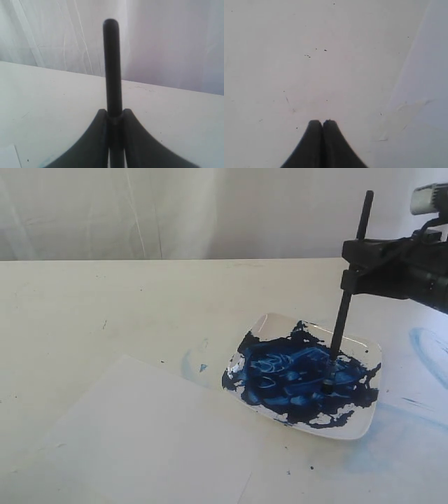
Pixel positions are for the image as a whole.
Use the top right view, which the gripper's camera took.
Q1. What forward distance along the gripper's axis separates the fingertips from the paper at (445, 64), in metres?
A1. approx. 0.169 m

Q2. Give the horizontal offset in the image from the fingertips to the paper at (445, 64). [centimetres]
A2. 14.4 cm right

